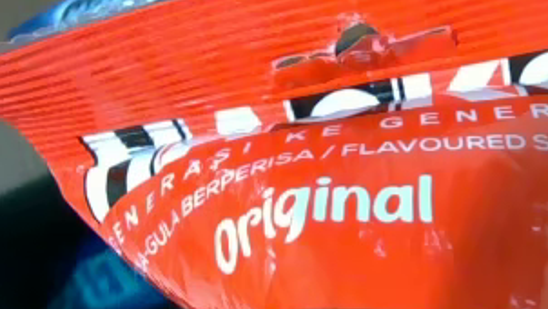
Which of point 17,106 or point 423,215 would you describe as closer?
point 423,215

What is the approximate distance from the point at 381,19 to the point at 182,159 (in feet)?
0.152

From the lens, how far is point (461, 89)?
0.104 metres

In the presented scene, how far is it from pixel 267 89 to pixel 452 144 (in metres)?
0.038

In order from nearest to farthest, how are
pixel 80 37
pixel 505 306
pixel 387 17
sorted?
pixel 505 306, pixel 387 17, pixel 80 37

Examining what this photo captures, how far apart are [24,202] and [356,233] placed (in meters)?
0.187

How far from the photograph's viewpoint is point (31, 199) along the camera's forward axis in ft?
0.786

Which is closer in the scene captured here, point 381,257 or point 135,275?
point 381,257

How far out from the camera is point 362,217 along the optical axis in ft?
0.284

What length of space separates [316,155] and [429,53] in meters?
0.027

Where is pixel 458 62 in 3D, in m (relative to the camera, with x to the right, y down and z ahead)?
(0.033, -0.016, 0.102)

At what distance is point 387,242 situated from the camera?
82mm

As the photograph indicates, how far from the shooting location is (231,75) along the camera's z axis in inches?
4.53

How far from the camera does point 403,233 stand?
0.268 ft

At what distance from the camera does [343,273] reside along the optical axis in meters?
0.081

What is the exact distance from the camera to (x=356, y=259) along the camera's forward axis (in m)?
0.082

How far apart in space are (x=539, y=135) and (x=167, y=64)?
0.070 m

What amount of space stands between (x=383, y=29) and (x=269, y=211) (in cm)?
3.7

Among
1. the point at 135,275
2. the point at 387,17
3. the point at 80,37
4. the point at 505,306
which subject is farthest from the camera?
the point at 135,275

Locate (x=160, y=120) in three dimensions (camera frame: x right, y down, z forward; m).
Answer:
(-0.022, -0.006, 0.124)

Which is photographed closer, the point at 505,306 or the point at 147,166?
the point at 505,306

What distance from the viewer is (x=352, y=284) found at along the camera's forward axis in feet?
0.259

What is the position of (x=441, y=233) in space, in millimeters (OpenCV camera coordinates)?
(23, 11, 79)
